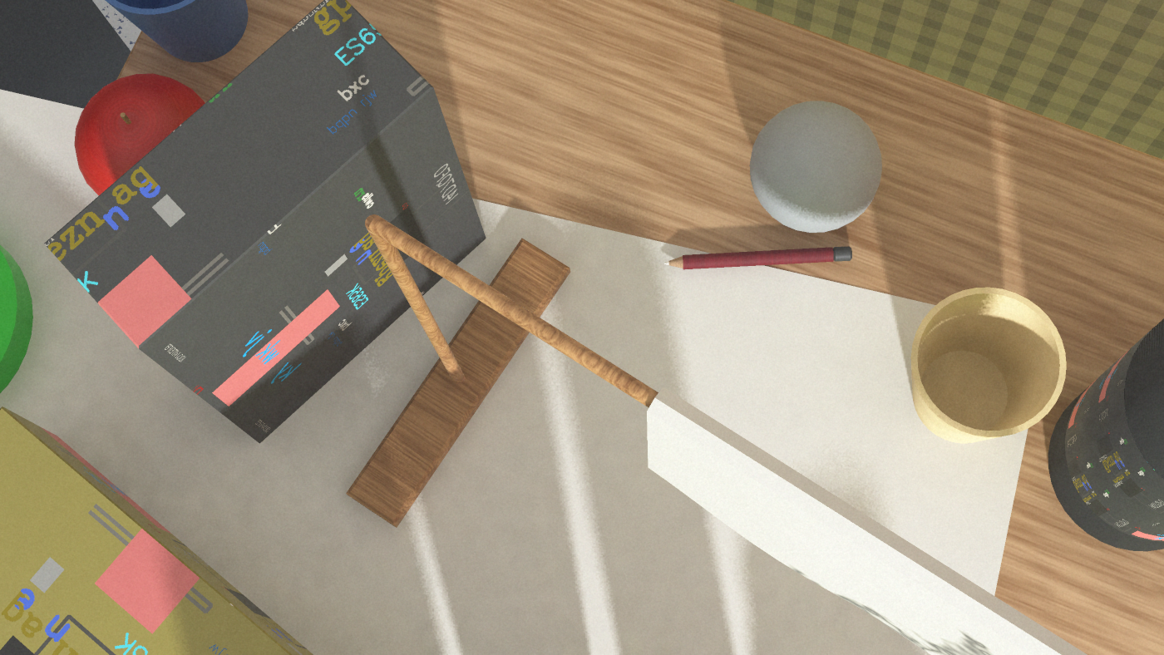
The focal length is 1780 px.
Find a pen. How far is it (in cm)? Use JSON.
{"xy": [762, 258], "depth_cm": 92.0}
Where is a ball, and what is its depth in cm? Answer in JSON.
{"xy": [816, 166], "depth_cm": 87.0}
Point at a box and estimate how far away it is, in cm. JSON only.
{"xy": [278, 220], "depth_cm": 71.7}
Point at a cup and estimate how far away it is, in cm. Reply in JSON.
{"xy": [985, 366], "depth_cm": 90.4}
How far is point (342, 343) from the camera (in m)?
0.892
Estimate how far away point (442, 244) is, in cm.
89.1
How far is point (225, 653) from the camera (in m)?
0.812
